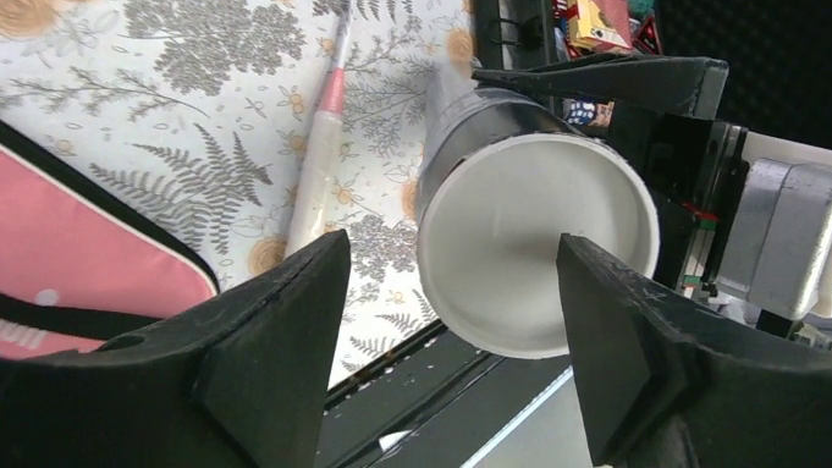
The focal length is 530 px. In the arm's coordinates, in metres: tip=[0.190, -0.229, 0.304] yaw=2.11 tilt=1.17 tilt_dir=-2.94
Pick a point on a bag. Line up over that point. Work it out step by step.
Bag: pixel (65, 273)
Spot straight below the gripper: (454, 246)
Error right in the image ≈ -0.085 m
Error up in the image ≈ -0.008 m
Image right, in the arm's axes = (cos(yaw), sin(yaw)) = (cos(2.11), sin(2.11)) = (-0.513, 0.858)
Image up, in the arm's axes = (-sin(yaw), cos(yaw)) = (-0.858, -0.513)
Move = error right × image right + error up × image up = -0.085 × (-0.513, 0.858) + (-0.008) × (-0.858, -0.513) = (0.050, -0.069) m
Target = tip + move = (0.190, -0.229) + (0.050, -0.069) = (0.240, -0.298) m
Distance to move = √(0.050² + (-0.069)²) = 0.085 m
Lined up to begin with (within 0.02 m)? 0.085 ≥ 0.02, so no
